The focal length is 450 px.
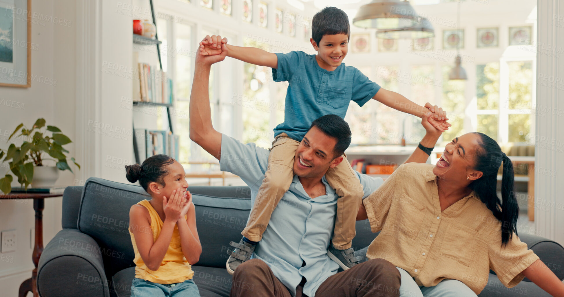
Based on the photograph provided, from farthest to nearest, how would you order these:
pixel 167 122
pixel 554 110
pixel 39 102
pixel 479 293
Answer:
pixel 167 122 → pixel 39 102 → pixel 554 110 → pixel 479 293

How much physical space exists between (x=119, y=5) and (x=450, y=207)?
2.67 metres

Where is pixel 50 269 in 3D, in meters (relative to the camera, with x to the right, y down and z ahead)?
(-0.83, 0.43, 1.59)

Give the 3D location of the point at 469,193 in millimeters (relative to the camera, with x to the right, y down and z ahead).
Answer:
(730, 176, 1738)

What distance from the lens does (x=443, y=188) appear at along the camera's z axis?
5.73 feet

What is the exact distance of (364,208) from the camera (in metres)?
1.84

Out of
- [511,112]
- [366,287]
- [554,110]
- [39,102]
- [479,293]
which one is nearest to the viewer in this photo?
[366,287]

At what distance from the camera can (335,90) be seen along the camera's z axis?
197 centimetres

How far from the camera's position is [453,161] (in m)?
1.64

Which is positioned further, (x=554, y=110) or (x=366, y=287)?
(x=554, y=110)

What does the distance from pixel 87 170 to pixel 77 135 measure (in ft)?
0.87

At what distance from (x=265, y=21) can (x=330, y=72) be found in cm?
530

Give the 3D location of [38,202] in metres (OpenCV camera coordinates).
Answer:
(-1.51, 0.34, 2.75)

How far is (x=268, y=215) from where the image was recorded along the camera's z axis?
5.49 ft

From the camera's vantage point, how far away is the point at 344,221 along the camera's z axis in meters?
1.76

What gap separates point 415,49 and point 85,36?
714 centimetres

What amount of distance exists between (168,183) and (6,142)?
1857mm

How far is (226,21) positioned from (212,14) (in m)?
0.30

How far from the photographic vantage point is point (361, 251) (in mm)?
2178

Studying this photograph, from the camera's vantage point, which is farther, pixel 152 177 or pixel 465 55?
pixel 465 55

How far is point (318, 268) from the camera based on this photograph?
1.75 meters

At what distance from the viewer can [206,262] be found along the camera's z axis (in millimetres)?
2166
